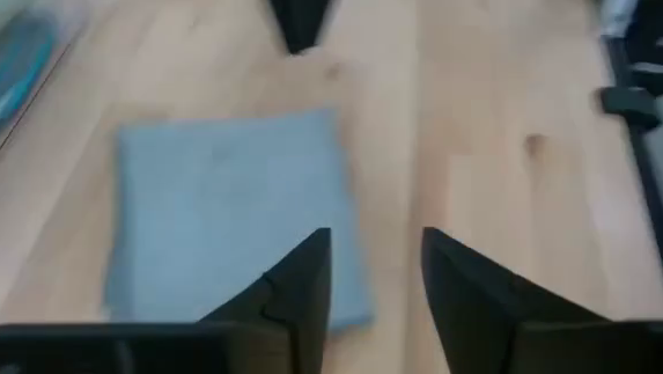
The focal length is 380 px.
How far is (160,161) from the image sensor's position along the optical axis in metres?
0.269

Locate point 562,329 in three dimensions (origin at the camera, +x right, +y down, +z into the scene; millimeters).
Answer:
(30, 19, 48)

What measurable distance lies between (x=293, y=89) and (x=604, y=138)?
266 millimetres

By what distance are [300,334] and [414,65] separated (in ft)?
1.004

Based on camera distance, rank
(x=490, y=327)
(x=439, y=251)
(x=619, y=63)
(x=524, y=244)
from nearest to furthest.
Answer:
(x=490, y=327) → (x=439, y=251) → (x=524, y=244) → (x=619, y=63)

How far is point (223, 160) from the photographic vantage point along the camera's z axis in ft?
0.896

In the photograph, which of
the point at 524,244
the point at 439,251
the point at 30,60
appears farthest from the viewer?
the point at 30,60

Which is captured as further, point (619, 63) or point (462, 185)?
point (619, 63)

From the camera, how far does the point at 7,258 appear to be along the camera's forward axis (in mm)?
234

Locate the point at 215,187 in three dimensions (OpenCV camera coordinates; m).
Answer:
(-0.080, 0.000, 0.263)

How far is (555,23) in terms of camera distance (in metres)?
0.368

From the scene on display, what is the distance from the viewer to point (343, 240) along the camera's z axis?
252 mm

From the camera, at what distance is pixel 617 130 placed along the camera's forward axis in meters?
0.311

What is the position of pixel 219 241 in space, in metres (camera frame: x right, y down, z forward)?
(-0.073, 0.035, 0.247)

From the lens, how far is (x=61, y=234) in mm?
242

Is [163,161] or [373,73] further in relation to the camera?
[373,73]

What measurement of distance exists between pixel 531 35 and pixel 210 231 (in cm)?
34.6

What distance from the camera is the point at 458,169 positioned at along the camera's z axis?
283mm

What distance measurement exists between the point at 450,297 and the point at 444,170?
211 mm

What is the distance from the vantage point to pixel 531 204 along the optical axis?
0.273 meters

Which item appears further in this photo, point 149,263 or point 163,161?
point 163,161

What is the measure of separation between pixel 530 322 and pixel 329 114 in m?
0.256

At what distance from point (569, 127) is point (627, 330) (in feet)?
1.075
